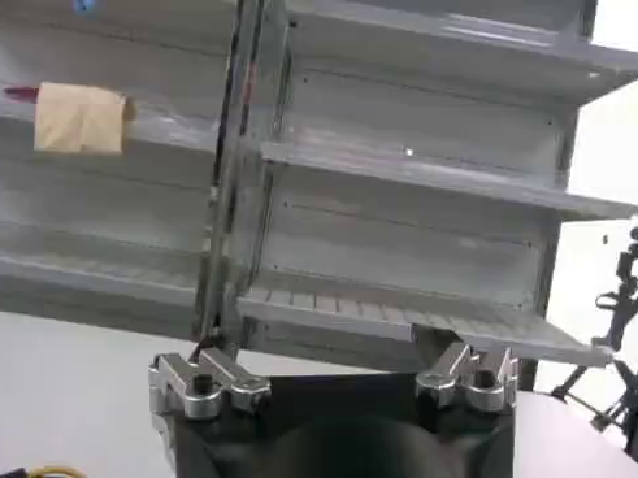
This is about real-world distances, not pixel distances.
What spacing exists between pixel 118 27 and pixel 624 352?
1.844 m

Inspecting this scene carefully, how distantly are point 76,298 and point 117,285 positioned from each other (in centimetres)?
46.7

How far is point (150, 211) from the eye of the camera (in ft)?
4.473

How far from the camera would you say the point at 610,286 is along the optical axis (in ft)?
4.504

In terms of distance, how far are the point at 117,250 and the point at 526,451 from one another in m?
1.206

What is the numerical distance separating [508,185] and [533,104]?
0.521 metres

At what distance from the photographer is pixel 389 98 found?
136.0 cm

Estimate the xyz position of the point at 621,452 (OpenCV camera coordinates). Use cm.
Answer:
(32.1, 22.6, 44.6)

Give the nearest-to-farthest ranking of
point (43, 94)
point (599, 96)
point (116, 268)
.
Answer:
point (43, 94) < point (116, 268) < point (599, 96)

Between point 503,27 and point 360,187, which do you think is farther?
point 360,187

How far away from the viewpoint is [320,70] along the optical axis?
1354 millimetres

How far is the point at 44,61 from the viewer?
4.416 feet

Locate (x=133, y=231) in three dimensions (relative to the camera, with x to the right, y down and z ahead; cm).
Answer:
(-59.2, -2.2, 137.0)

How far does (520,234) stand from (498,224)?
80 millimetres

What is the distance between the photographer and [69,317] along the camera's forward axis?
4.459 ft

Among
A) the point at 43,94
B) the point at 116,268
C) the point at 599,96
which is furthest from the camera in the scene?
the point at 599,96

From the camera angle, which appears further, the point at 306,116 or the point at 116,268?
the point at 306,116

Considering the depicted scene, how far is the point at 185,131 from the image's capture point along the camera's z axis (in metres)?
0.980

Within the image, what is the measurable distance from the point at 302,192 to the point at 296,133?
189mm

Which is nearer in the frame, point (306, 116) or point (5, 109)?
point (5, 109)

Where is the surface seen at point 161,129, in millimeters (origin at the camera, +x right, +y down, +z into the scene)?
(-359, -250, 986)

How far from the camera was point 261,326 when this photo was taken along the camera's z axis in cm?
138.9

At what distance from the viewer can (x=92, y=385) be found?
0.400 m
